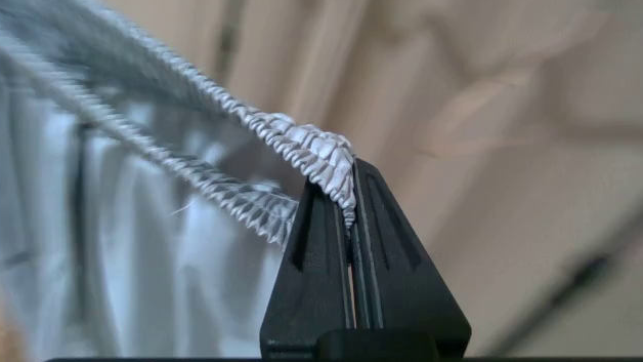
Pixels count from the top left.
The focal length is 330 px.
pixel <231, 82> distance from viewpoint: 79cm
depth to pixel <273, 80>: 72cm
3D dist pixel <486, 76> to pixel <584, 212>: 27cm
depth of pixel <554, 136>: 52cm
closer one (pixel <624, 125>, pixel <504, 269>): pixel <624, 125>
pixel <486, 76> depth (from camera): 54cm
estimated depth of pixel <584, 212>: 53cm
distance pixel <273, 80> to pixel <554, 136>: 53cm
